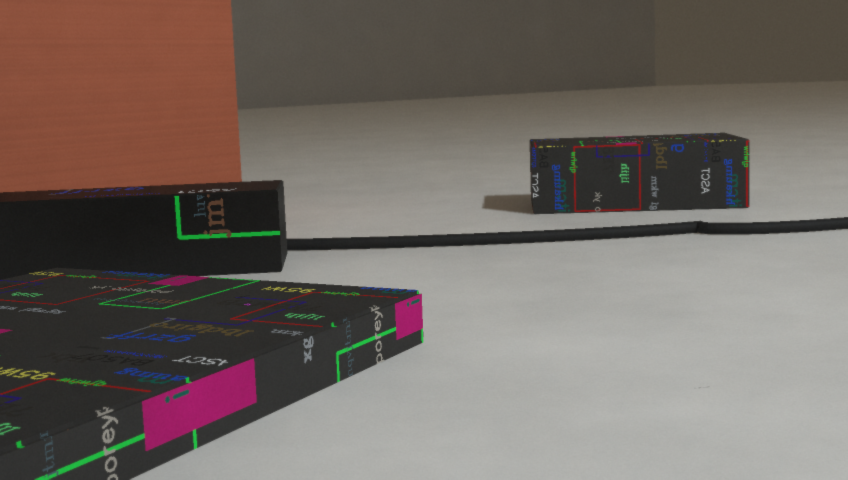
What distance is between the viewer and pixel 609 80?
530.6 centimetres

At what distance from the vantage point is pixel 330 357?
296 mm

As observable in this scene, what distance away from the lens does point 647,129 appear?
1.519 meters

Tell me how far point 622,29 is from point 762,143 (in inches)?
170.28

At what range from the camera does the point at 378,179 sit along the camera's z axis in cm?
91.1

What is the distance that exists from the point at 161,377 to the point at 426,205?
0.469 m

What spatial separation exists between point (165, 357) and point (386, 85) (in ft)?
13.426

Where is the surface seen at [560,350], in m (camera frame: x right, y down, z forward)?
(0.039, 0.032, 0.325)

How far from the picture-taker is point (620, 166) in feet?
2.087

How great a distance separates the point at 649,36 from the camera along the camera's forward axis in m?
5.508

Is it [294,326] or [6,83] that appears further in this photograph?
[6,83]

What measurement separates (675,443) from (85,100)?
1.674 ft

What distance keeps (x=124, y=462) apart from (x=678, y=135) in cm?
51.6

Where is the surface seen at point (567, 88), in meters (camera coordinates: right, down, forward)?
(0.645, -0.681, 5.089)

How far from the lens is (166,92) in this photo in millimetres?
710

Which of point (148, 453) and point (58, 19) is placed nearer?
point (148, 453)

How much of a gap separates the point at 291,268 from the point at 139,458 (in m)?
0.257

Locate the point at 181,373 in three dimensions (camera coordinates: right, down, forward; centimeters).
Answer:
(-5.4, 3.0, 25.1)

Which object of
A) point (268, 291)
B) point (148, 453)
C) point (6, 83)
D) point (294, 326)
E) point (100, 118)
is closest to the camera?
point (148, 453)

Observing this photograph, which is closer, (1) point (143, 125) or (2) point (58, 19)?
(2) point (58, 19)

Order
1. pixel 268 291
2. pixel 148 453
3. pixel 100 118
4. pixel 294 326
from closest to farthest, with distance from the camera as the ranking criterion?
1. pixel 148 453
2. pixel 294 326
3. pixel 268 291
4. pixel 100 118

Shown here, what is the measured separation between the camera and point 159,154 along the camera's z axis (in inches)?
27.92

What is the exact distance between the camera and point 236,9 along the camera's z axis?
3.806 m
